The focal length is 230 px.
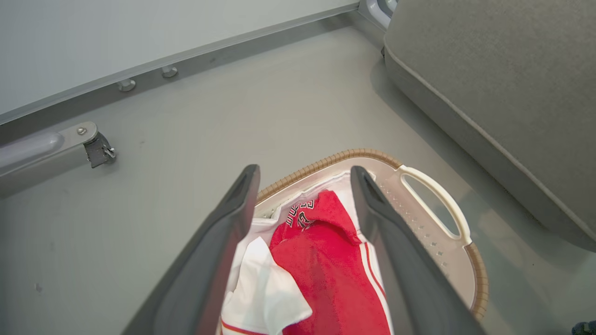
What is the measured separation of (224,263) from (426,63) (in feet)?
1.545

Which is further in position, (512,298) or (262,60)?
(262,60)

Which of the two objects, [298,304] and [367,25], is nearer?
[298,304]

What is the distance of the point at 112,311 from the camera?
0.320m

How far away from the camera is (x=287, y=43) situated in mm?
642

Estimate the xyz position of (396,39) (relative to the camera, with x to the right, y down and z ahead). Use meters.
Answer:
(0.193, -0.238, 0.441)

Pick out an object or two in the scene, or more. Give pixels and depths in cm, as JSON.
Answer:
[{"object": "clothing", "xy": [326, 260], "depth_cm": 24.8}]

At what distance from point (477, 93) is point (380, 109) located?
20.4cm

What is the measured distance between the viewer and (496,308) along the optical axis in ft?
1.121

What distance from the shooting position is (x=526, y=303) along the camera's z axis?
346mm

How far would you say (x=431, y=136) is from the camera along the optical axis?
0.504 metres

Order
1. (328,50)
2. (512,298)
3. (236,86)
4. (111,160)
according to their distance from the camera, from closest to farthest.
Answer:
(512,298)
(111,160)
(236,86)
(328,50)

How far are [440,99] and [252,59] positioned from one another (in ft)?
1.502

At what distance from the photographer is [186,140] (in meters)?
0.469

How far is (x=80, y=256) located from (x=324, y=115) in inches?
20.48

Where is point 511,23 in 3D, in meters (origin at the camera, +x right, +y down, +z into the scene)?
(0.279, -0.181, 0.282)

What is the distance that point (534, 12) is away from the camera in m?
0.261

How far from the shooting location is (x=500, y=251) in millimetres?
386
